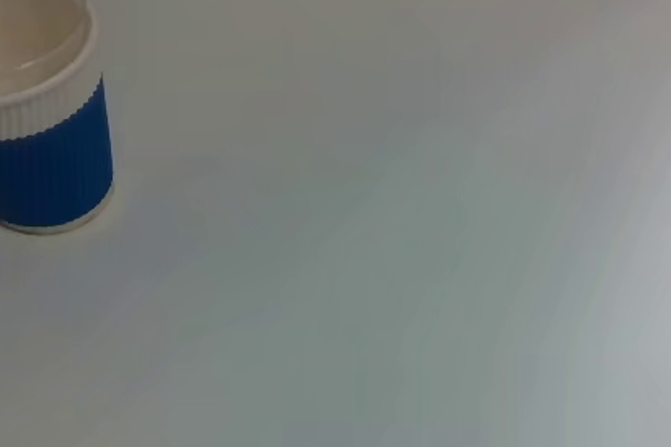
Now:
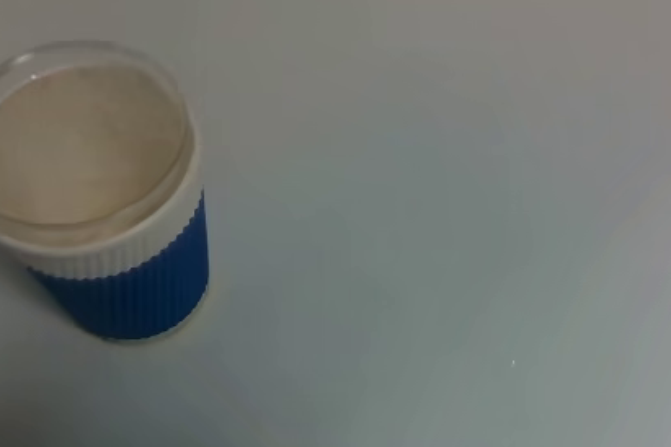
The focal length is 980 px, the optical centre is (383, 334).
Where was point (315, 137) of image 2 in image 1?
[199, 71]
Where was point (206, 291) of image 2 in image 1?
[111, 189]
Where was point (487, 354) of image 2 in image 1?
[362, 217]
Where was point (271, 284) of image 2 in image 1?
[170, 179]
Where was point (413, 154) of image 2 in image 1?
[285, 78]
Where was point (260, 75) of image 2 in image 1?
[146, 29]
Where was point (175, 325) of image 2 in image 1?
[86, 213]
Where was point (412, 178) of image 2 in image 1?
[286, 96]
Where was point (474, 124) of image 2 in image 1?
[335, 54]
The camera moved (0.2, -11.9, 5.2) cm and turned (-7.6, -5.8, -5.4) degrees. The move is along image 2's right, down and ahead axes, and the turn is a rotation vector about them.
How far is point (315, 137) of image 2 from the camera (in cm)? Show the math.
Match in image 1: (199, 71)
Lens distortion: small
Corrected for the turn = (199, 71) rotated by (7.6, 5.8, 5.4) degrees = (326, -82)
Parallax in y = -82 - 137 = -219 px
Pixels from centre = -82 - 334 = -416 px
Depth = (focal length * move down - pixels from centre * move ahead) / parallax = (980 * (-11.9) - (-416) * 5.2) / (-219) = (-11662 - (-2163.2)) / (-219) = -9498.8 / (-219) = 43.4 cm
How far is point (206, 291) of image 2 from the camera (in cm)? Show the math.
Match in image 1: (111, 189)
Lens distortion: small
Corrected for the turn = (111, 189) rotated by (7.6, 5.8, 5.4) degrees = (230, 37)
Parallax in y = 37 - 291 = -254 px
Pixels from centre = 37 - 334 = -297 px
Depth = (focal length * move down - pixels from centre * move ahead) / parallax = (980 * (-11.9) - (-297) * 5.2) / (-254) = (-11662 - (-1544.4)) / (-254) = -10117.6 / (-254) = 39.8 cm
